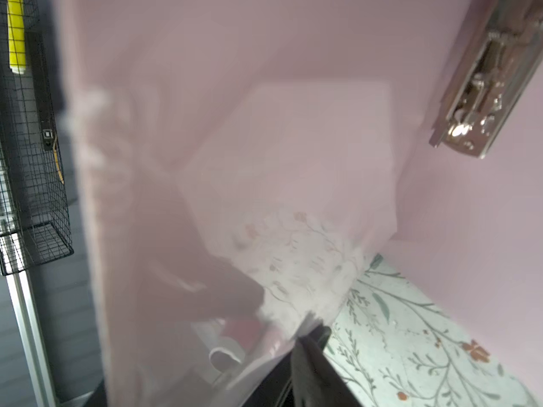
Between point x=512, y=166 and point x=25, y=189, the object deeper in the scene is point x=25, y=189.
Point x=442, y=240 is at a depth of twenty-four centimetres.
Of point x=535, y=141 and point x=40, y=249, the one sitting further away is point x=40, y=249.
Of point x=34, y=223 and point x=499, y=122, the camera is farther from point x=34, y=223.
